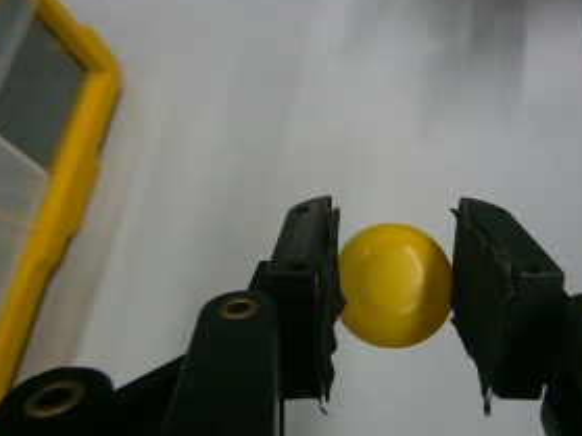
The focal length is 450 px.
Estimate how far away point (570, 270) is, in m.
0.270
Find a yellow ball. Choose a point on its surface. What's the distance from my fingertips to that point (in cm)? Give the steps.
Where the fingertips would meet: at (391, 251), depth ≈ 11.4 cm
Yellow ball: at (393, 259), depth ≈ 8.8 cm
Forward = object depth - fingertip depth = 8.8 - 11.4 = -2.6 cm
Right of the fingertips ≈ -0.2 cm
Down from the fingertips ≈ 0.0 cm
Total distance = sqrt(forward^2 + right^2 + down^2) = sqrt((-2.6)^2 + (-0.2)^2 + 0.0^2) = 2.6 cm
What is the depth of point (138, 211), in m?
0.303
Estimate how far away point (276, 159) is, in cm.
31.1
